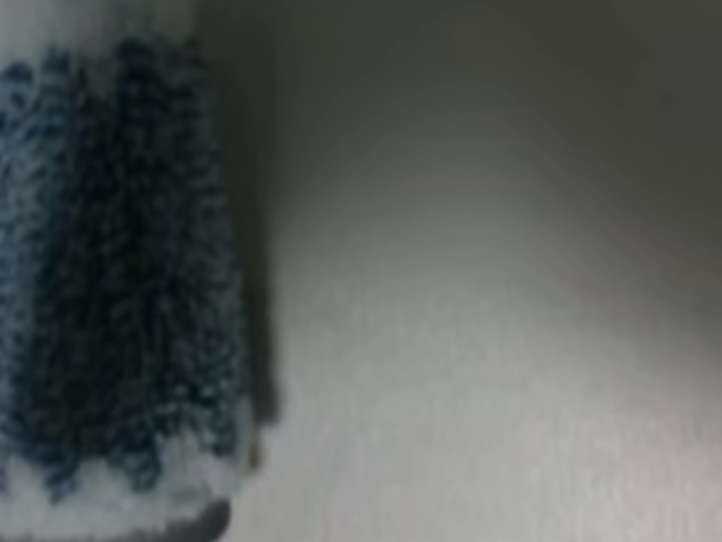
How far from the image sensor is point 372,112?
160mm

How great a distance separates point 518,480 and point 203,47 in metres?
0.072

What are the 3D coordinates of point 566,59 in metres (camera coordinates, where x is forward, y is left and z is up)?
(0.150, -0.025, 0.025)

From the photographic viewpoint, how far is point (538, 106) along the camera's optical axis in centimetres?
15.3

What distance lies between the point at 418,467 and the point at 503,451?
12mm

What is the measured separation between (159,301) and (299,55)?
0.128ft

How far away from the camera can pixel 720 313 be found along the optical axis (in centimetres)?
15.2

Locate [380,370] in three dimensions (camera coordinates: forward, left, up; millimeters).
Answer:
(169, -3, -14)

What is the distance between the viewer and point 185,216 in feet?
0.549

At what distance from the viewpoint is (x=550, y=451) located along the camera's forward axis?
6.47 inches

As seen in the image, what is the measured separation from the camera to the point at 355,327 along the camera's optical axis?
169mm

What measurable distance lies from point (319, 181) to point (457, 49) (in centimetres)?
2.6

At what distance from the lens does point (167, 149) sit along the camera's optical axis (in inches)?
6.51

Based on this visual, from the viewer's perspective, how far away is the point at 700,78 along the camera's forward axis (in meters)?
0.146

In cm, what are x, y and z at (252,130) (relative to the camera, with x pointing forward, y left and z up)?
(16.6, 1.5, 1.9)

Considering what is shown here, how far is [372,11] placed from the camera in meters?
0.157

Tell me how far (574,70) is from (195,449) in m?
0.075

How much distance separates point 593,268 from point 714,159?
0.020 meters
